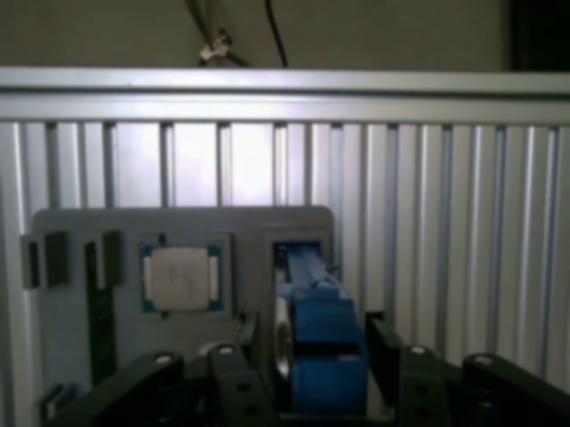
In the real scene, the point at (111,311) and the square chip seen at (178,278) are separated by 0.057 m, point to point.
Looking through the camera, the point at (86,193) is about 0.242 m away.
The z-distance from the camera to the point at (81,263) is 0.212 m.
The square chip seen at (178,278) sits 0.227 m from the camera.
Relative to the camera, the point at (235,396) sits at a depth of 0.076 m.
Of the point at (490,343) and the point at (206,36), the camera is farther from the point at (206,36).
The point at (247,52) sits 0.977 m from the camera.
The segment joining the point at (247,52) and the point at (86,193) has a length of 0.859 m.
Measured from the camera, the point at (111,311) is 0.238 m away.
